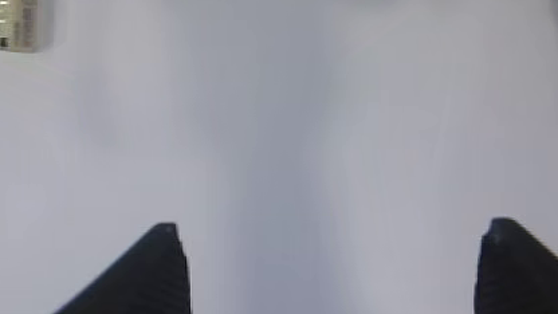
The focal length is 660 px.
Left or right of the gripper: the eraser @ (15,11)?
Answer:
left
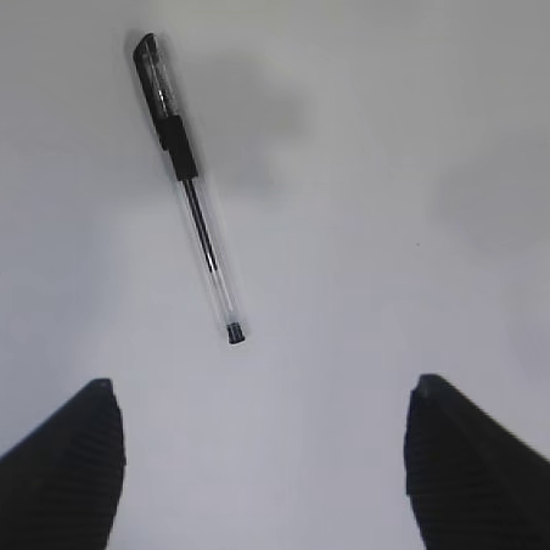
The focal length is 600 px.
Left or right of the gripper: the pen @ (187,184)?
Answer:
left
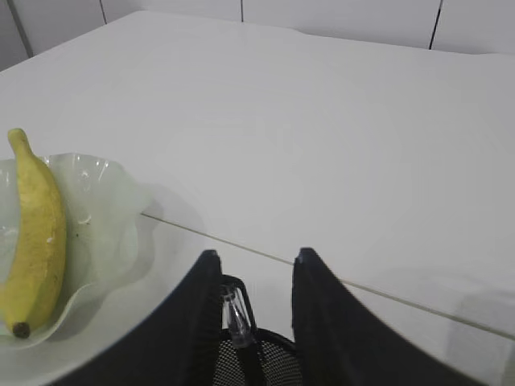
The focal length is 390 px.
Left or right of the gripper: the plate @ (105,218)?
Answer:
left
